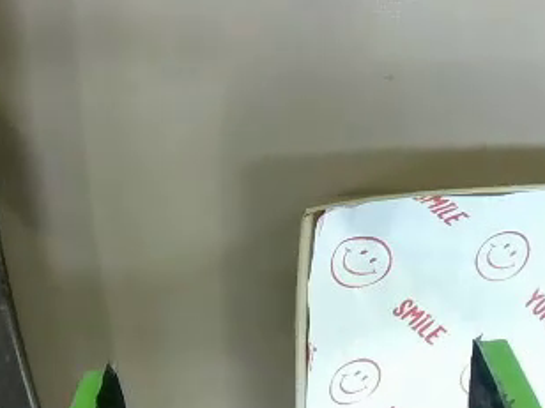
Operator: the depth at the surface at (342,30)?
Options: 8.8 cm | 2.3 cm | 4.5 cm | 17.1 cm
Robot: 17.1 cm
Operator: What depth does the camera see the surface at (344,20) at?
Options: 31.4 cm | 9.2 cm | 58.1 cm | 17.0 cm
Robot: 17.0 cm
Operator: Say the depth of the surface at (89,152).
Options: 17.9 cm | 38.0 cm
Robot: 17.9 cm
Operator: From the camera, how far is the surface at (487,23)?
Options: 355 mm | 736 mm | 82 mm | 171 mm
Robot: 171 mm
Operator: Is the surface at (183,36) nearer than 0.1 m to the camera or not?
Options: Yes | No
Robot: No
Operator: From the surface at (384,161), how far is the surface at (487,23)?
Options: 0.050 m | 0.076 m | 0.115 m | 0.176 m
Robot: 0.050 m
